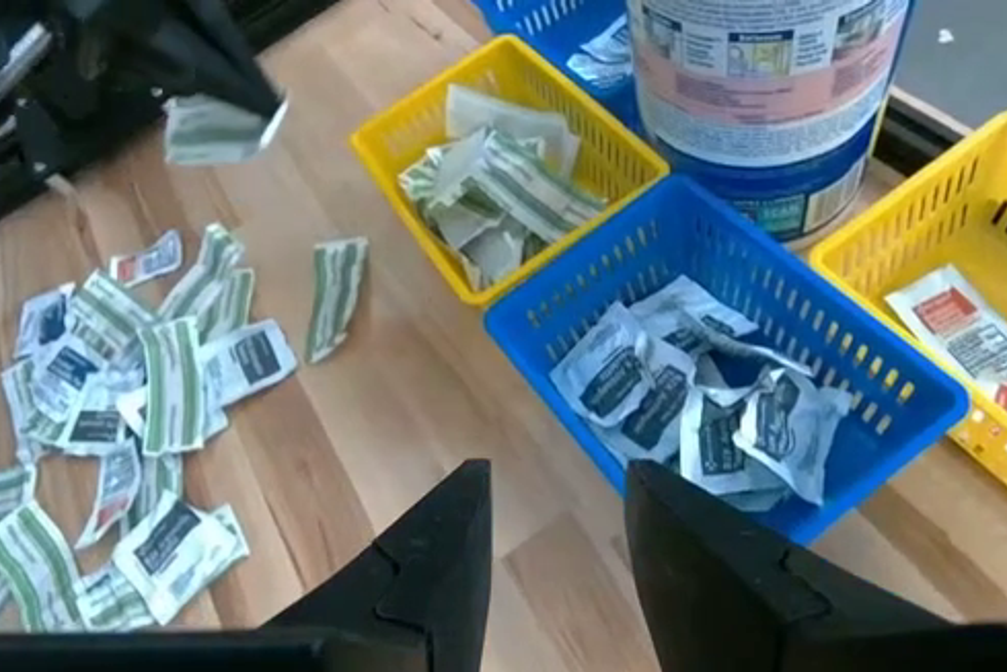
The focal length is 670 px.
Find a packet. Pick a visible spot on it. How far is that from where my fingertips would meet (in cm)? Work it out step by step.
Where the fingertips would meet: at (567, 482), depth ≈ 10.9 cm
Packet: at (216, 128), depth ≈ 31.3 cm
Forward = object depth - fingertip depth = 31.3 - 10.9 = 20.4 cm
Right of the fingertips ≈ -14.7 cm
Down from the fingertips ≈ -13.3 cm
Straight-line distance = √(forward² + right² + down²) = √(20.4² + (-14.7)² + (-13.3)²) = 28.4 cm
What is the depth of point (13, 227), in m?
0.518
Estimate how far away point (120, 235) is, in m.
0.479
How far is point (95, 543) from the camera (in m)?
0.355
